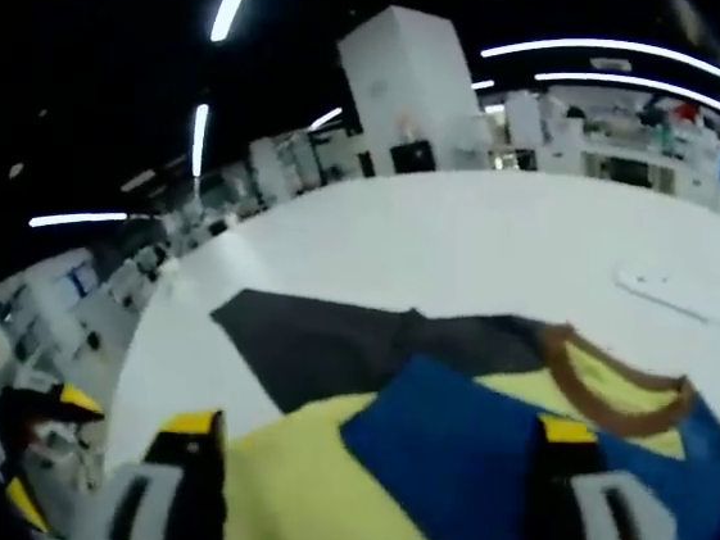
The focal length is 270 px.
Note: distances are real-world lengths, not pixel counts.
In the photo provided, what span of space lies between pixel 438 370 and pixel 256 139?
5602mm

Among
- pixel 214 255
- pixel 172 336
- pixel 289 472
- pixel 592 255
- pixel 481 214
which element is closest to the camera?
pixel 289 472

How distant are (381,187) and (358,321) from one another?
34.21 inches

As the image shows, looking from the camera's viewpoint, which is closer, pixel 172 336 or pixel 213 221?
pixel 172 336

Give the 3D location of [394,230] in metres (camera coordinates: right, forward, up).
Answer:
(0.066, 0.514, 0.077)

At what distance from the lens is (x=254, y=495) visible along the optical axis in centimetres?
11.9

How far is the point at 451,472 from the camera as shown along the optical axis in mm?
109

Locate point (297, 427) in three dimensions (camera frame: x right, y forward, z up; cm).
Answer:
(-4.6, 16.5, -11.2)

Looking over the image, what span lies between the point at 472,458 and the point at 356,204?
817mm

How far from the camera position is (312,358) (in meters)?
0.242

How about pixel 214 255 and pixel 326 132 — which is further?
pixel 326 132

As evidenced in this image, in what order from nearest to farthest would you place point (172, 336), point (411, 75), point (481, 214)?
point (172, 336) → point (481, 214) → point (411, 75)

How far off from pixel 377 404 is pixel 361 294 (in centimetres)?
17.2

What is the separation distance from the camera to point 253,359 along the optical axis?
0.869 ft

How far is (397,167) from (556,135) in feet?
4.888

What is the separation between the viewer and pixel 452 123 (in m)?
2.236

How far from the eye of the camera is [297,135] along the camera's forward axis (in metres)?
5.144

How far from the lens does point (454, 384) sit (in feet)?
0.536

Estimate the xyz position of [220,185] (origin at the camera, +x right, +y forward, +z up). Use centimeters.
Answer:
(-276.7, 463.9, 171.6)

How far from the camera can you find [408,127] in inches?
89.84

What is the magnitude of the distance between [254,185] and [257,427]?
18.204 ft

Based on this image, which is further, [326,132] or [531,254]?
[326,132]

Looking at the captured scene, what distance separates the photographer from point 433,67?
2003 millimetres
